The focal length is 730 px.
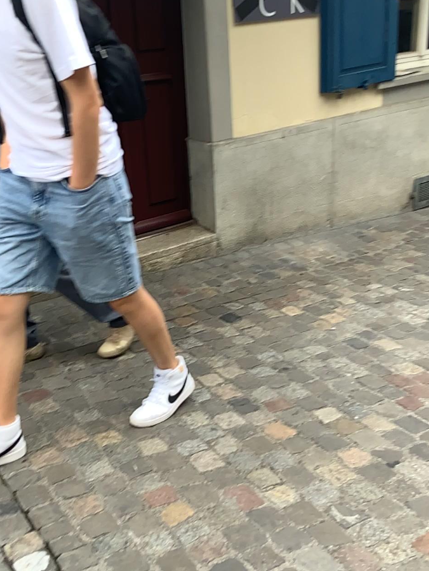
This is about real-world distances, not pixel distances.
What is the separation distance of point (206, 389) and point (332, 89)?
2.41 meters

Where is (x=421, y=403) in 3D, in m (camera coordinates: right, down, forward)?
(0.75, 0.43, 2.64)

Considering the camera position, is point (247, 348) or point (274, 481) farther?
point (247, 348)

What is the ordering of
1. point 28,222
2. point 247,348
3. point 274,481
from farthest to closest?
1. point 247,348
2. point 274,481
3. point 28,222

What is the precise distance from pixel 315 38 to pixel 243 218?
1.16 m

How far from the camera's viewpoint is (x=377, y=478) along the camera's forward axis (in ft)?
7.28

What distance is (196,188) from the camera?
406cm

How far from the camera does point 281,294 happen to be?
3634 mm

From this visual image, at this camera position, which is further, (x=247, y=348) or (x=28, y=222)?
(x=247, y=348)

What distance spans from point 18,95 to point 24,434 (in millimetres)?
1167

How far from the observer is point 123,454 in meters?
2.33

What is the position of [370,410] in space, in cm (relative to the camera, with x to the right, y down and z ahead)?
(56, 45, 261)

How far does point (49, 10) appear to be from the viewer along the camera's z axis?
5.80 feet

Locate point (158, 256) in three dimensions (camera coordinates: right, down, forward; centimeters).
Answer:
(-30, -16, 394)

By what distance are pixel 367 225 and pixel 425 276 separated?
93cm

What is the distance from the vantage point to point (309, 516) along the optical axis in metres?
2.06

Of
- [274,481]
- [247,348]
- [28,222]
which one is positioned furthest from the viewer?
[247,348]

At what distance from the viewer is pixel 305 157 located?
4.42 meters

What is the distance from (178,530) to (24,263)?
2.86ft

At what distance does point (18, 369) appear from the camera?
7.54 ft

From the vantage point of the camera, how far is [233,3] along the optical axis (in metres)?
3.74

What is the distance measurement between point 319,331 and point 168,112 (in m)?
1.48
